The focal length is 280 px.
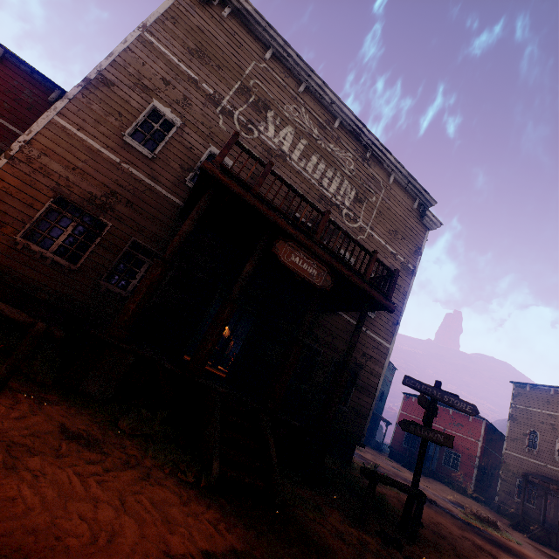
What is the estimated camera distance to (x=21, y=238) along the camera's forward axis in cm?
673

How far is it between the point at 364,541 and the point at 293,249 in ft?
17.8

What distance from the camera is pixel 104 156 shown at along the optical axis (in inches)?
306

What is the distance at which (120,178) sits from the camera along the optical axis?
793 cm

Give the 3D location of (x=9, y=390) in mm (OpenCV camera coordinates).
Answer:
(-3495, 1440, 3613)

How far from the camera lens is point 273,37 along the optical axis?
1062 cm

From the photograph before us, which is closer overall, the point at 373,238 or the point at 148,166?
the point at 148,166

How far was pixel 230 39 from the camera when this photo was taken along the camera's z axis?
1006cm

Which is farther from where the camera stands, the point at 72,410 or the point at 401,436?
the point at 401,436

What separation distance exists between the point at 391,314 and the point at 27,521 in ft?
40.9

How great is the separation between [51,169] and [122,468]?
758 centimetres

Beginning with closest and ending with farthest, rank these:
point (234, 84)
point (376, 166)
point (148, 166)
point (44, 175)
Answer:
1. point (44, 175)
2. point (148, 166)
3. point (234, 84)
4. point (376, 166)

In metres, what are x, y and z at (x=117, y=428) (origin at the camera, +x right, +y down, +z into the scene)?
(-2.37, 2.18, 4.09)

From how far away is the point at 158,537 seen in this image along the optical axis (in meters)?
2.38

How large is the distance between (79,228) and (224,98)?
349 inches

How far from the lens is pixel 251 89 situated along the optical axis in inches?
403

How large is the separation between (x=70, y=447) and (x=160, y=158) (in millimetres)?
7848

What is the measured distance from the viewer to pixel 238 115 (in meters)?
9.86

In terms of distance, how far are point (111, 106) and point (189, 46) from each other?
3571 mm

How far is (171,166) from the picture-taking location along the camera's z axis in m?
8.60

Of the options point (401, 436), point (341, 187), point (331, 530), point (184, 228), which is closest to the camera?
point (331, 530)

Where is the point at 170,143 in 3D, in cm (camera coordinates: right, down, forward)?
(-337, -421, 867)

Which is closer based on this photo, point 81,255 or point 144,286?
point 144,286
